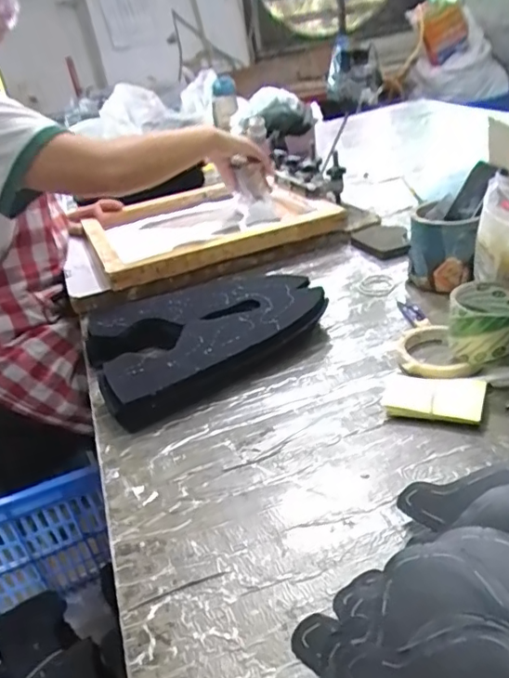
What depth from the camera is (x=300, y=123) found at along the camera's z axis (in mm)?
1391

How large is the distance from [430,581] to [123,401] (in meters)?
0.346

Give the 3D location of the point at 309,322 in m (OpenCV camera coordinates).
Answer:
(0.069, -0.020, 0.672)

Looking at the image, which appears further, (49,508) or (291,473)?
(49,508)

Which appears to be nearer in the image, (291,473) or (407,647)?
(407,647)

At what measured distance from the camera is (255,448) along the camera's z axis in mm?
536

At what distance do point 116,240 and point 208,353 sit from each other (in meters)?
0.532

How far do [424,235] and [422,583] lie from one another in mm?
479

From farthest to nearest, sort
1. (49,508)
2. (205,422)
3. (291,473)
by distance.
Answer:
(49,508)
(205,422)
(291,473)

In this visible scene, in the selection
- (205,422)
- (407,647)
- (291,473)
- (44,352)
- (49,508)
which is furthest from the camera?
(44,352)

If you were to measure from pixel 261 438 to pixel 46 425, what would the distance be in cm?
54.5

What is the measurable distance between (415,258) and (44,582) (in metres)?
0.750

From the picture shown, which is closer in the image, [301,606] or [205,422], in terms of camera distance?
[301,606]

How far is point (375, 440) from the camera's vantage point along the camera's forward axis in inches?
20.71

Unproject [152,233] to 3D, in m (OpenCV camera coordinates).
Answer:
(-0.203, -0.210, 1.080)

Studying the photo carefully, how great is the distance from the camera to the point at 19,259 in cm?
86.9

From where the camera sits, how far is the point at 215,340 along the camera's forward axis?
0.646 meters

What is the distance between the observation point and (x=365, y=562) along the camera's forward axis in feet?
1.339

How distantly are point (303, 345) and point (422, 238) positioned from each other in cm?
22.0

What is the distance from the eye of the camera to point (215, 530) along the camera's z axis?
454 mm

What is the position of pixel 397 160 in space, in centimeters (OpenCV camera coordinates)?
(43.5, -54.5, 165.1)

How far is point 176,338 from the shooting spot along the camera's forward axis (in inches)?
26.31

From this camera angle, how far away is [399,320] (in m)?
0.702
